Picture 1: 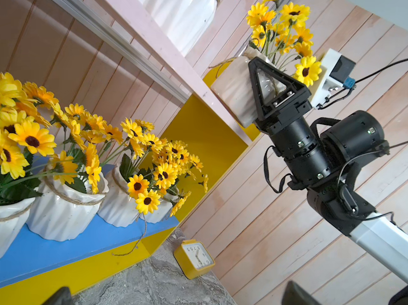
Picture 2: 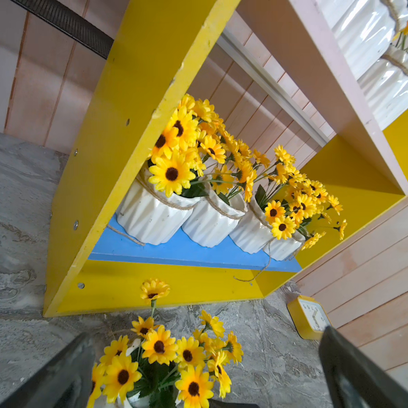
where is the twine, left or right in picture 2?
Right
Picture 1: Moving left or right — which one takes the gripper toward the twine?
Left
